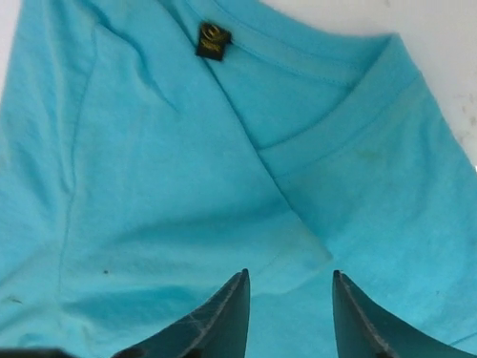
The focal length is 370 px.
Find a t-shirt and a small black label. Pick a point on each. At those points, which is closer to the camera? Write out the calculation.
T-shirt: at (157, 169), depth ≈ 20.9 cm
Small black label: at (213, 42), depth ≈ 17.9 cm
Compare the depths: 17.9 < 20.9
Answer: small black label
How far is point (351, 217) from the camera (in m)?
0.191
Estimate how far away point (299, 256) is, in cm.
20.4
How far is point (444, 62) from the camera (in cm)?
16.5
